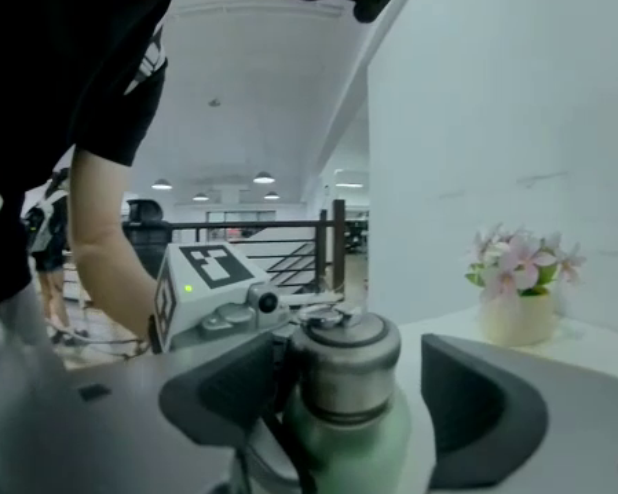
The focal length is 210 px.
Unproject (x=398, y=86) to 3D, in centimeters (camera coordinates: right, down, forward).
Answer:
(43.5, -82.3, 81.8)

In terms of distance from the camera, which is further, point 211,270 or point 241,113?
point 241,113

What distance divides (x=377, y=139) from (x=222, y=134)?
4273 millimetres

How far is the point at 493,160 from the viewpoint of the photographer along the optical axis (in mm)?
387

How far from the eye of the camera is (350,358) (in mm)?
76

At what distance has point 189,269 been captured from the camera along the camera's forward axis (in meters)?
0.14

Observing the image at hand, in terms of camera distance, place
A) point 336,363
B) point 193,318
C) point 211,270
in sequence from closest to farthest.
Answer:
point 336,363 → point 193,318 → point 211,270

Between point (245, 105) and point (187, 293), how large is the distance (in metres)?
4.33

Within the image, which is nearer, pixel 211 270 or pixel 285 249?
pixel 211 270

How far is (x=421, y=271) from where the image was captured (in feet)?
2.44

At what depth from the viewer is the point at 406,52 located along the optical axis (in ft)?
2.27

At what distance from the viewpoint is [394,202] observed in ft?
3.14

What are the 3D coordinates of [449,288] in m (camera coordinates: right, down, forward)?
(0.458, 0.144, 0.587)

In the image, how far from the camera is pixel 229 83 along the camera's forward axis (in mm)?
2778

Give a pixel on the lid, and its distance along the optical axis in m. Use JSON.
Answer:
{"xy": [346, 369], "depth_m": 0.074}

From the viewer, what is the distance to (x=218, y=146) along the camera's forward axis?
15.040ft

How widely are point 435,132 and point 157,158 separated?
6282 mm

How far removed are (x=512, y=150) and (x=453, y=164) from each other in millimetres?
221
